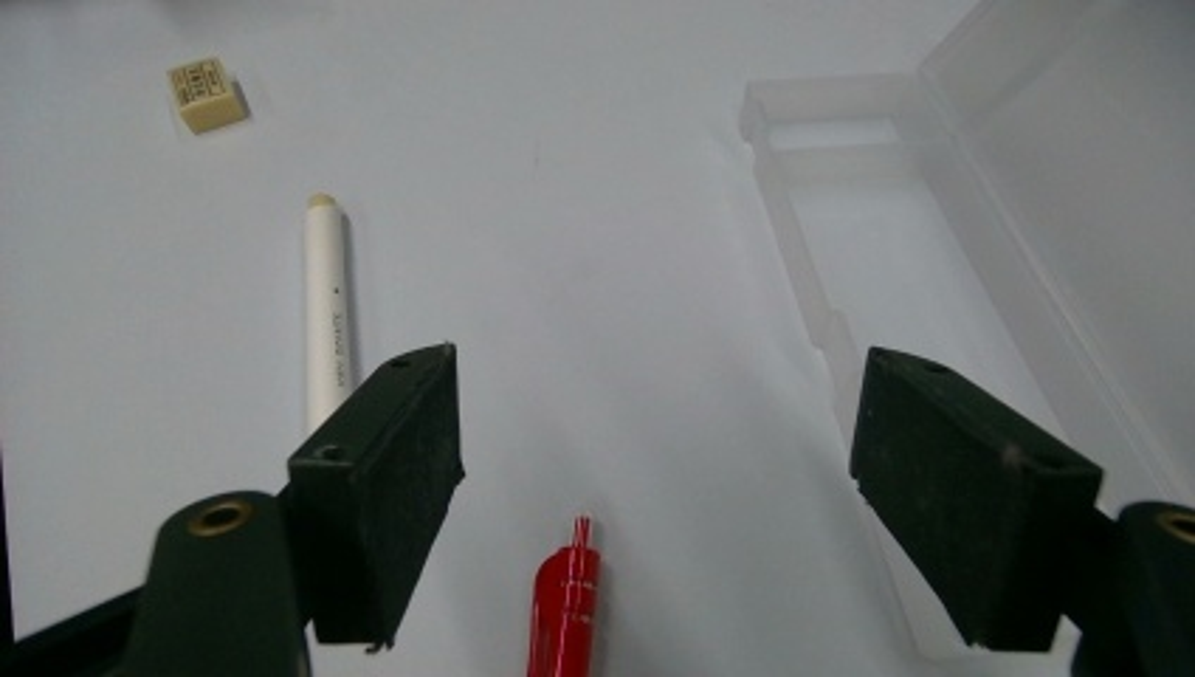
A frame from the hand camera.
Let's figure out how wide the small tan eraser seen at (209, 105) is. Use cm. Probably around 2.3 cm.
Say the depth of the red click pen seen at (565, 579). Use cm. It's 15.6 cm away.
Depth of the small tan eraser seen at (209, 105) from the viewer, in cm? Estimated at 26.0 cm.
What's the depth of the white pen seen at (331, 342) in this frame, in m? I'd estimate 0.195 m.
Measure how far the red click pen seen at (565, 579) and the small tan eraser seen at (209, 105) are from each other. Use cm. Roughly 24.8 cm in a straight line.
